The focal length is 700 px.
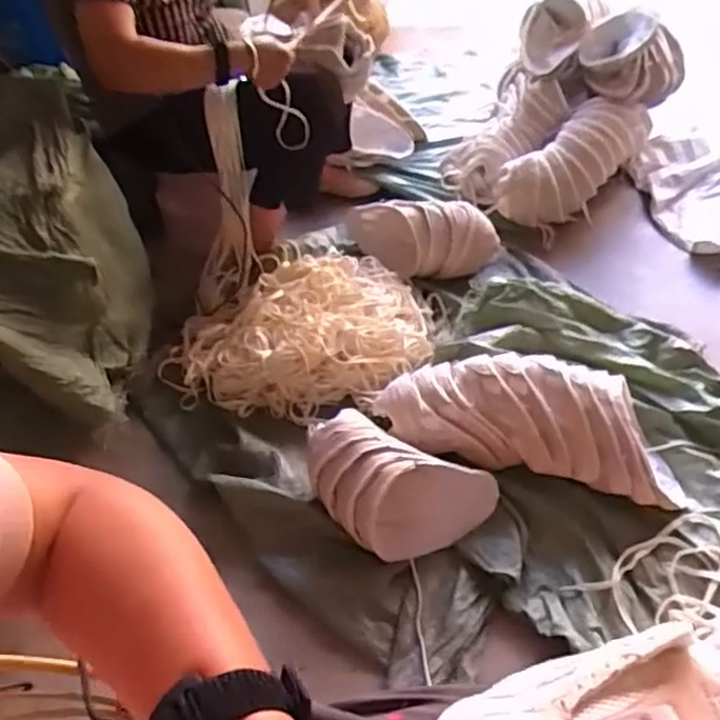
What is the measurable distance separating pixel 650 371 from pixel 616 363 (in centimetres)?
5.5

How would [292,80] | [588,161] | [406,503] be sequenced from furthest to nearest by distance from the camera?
1. [588,161]
2. [292,80]
3. [406,503]

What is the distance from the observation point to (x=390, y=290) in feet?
4.294

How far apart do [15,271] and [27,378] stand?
0.456 ft

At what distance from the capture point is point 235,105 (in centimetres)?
119.4

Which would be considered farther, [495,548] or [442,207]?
[442,207]

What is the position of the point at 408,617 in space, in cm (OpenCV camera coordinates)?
(6.7, 35.0, 95.1)

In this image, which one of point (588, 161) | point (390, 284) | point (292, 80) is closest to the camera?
point (292, 80)

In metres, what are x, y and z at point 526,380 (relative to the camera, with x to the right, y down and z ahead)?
(0.250, 0.031, 1.050)

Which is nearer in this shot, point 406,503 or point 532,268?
point 406,503

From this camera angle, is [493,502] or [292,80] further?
[292,80]

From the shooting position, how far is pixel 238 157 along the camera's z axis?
127.2 cm

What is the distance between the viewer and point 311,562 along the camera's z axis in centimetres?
99.9

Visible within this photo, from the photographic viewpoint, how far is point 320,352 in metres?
1.189

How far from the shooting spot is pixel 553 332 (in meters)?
1.209

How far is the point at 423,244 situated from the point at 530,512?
0.603m

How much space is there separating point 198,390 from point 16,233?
426 mm

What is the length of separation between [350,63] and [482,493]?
81.3 cm

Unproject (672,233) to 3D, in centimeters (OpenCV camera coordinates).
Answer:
(67.9, -27.6, 152.2)

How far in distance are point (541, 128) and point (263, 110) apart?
77.3 cm

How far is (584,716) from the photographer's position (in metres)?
0.429

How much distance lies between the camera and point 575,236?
155.7 cm

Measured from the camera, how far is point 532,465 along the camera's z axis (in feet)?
3.532
